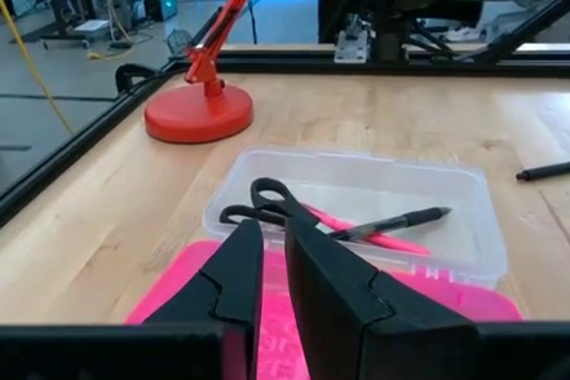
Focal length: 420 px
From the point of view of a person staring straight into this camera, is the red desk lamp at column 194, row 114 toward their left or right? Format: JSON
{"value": "right"}
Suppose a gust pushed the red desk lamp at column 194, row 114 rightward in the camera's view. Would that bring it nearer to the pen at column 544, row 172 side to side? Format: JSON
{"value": "yes"}
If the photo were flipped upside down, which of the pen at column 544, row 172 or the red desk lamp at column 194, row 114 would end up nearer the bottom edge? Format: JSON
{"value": "the red desk lamp"}
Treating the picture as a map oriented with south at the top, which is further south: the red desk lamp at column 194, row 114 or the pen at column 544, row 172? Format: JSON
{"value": "the red desk lamp"}
